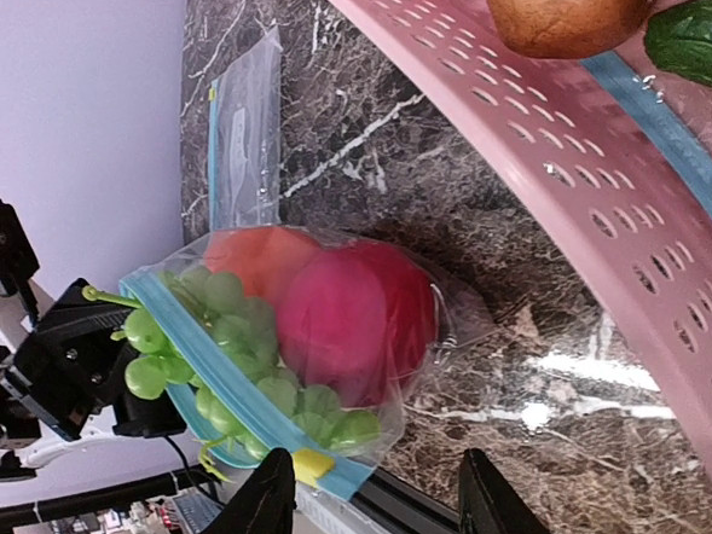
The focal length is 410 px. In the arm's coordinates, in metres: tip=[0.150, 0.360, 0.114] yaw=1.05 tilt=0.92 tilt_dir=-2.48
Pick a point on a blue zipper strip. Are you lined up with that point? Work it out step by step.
Blue zipper strip: at (239, 396)
Going straight down, the gripper lands at: (566, 360)
Gap right in the image ≈ -0.064 m
Gap up in the image ≈ -0.002 m
Image right, in the arm's axes = (cos(yaw), sin(yaw)) = (cos(1.05), sin(1.05)) = (0.498, 0.867)
Image up, in the arm's axes = (-sin(yaw), cos(yaw)) = (-0.867, 0.498)
Move = gap right × image right + gap up × image up = -0.064 × (0.498, 0.867) + (-0.002) × (-0.867, 0.498) = (-0.030, -0.056) m
Target = tip + move = (0.150, 0.360) + (-0.030, -0.056) = (0.120, 0.304) m
Distance to move = √((-0.030)² + (-0.056)²) = 0.064 m
Lined up (within 0.02 m)? 0.064 ≥ 0.02, so no
